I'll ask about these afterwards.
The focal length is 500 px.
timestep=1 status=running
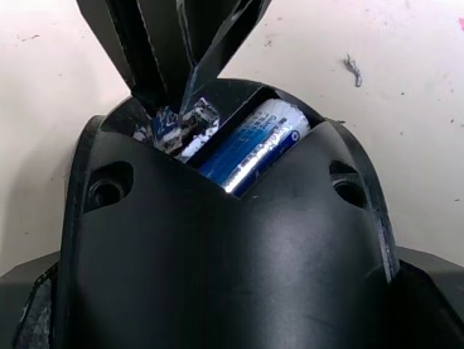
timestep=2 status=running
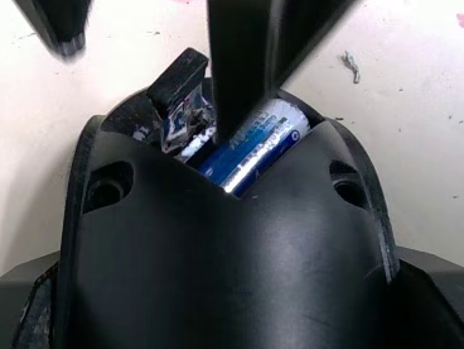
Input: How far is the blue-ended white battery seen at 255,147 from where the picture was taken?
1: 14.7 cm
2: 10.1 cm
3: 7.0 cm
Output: 2: 10.1 cm
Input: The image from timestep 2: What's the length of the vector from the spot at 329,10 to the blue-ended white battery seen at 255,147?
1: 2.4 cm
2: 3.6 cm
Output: 2: 3.6 cm
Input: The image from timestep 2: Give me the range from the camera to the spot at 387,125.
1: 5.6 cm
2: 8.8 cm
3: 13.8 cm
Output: 3: 13.8 cm
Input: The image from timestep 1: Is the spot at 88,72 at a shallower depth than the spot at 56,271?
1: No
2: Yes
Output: 1: No
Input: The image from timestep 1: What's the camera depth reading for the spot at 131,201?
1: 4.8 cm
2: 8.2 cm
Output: 2: 8.2 cm
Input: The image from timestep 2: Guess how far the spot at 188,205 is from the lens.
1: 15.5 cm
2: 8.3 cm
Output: 2: 8.3 cm
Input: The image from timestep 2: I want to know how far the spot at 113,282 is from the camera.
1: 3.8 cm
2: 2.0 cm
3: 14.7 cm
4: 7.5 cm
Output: 4: 7.5 cm
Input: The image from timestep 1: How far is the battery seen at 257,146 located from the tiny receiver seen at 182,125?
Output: 1.6 cm
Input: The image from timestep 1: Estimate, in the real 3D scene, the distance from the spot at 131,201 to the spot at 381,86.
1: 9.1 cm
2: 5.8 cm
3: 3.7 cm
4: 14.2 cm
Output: 1: 9.1 cm
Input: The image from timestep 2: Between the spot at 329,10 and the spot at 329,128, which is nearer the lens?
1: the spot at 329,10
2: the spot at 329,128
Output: 1: the spot at 329,10
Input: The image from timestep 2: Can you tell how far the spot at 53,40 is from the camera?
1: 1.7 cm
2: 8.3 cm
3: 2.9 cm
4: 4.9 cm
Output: 2: 8.3 cm
